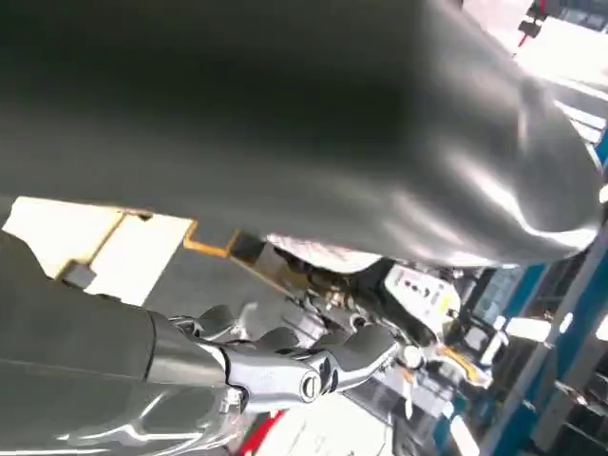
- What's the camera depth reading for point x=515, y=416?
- 3.62 m
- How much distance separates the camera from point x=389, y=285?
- 2.04 m
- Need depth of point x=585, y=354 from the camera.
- 3.34 m
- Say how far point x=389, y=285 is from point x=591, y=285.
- 2.64 m
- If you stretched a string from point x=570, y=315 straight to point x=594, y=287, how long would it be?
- 0.32 m
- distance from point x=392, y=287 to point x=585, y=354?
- 2.33 m
